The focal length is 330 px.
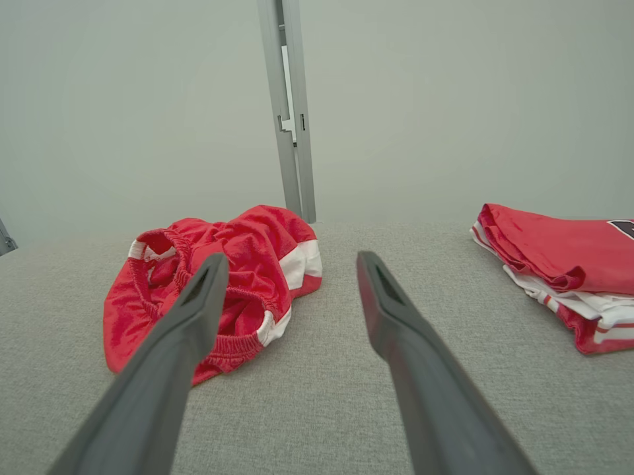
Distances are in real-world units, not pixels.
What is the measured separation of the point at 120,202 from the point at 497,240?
0.932 m

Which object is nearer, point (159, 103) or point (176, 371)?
point (176, 371)

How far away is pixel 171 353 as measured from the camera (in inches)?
2.66

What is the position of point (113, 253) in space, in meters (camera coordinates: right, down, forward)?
(-0.310, 0.025, 0.467)

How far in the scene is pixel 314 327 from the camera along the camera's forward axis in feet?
0.966

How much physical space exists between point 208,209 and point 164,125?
9.47 inches

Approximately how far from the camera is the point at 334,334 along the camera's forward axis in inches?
11.20

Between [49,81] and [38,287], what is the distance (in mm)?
675

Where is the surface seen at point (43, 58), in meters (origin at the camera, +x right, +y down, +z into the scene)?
(-0.687, -0.455, 0.727)

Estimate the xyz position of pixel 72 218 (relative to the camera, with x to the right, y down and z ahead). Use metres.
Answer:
(-0.763, -0.061, 0.938)

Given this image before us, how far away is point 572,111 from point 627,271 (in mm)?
546

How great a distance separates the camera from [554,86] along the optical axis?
2.153 feet

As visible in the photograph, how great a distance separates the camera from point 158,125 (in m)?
0.778

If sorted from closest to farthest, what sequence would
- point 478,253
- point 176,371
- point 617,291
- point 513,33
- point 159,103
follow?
point 176,371
point 617,291
point 478,253
point 513,33
point 159,103

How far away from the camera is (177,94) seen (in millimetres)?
740

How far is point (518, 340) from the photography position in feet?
0.895

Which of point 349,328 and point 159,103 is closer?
point 349,328

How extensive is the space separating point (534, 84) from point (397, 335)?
772 millimetres

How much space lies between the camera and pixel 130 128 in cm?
78.9

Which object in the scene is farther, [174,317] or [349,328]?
[349,328]

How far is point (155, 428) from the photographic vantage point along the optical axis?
0.055m

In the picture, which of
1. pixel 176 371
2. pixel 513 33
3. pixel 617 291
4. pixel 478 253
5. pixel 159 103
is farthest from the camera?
pixel 159 103

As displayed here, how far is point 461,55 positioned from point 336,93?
24.4 cm
